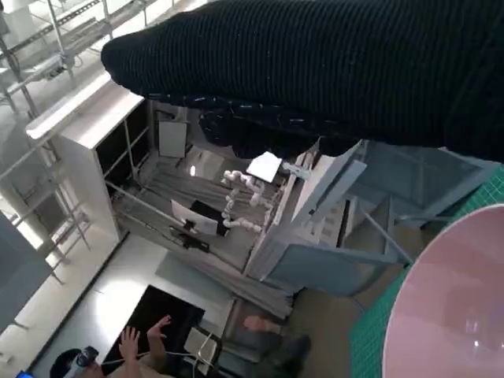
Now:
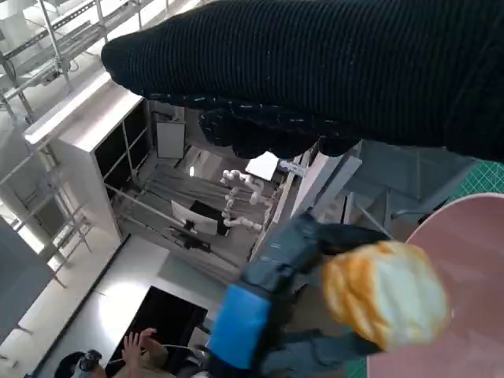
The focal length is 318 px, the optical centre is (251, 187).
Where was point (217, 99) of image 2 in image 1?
on the gripper
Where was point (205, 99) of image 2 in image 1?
on the gripper
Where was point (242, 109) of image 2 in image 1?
on the gripper
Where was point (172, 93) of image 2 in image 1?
on the gripper
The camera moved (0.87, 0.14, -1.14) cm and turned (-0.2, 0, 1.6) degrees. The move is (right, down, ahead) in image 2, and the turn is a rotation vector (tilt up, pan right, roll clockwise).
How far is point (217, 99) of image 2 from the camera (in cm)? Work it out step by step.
Same point in image 1: it moves with the camera, so can't triangulate
Depth ≈ 11.9 cm
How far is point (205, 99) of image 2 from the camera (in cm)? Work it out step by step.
Same point in image 1: it moves with the camera, so can't triangulate
Depth ≈ 12.1 cm
